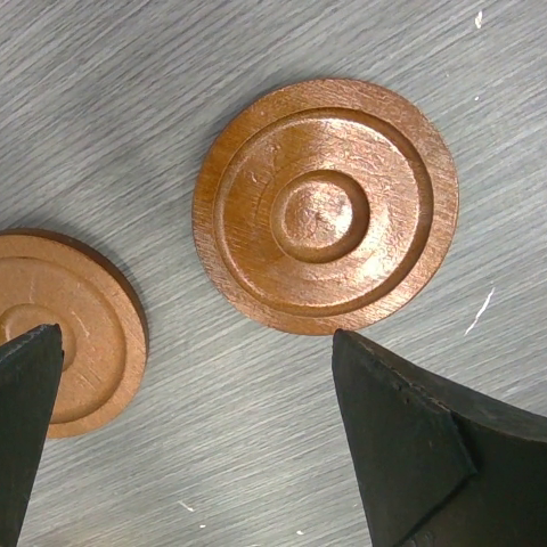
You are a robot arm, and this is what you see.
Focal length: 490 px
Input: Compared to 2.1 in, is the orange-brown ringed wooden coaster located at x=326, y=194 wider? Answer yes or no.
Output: Yes
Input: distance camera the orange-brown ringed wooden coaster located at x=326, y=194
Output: 20.5 cm from the camera.
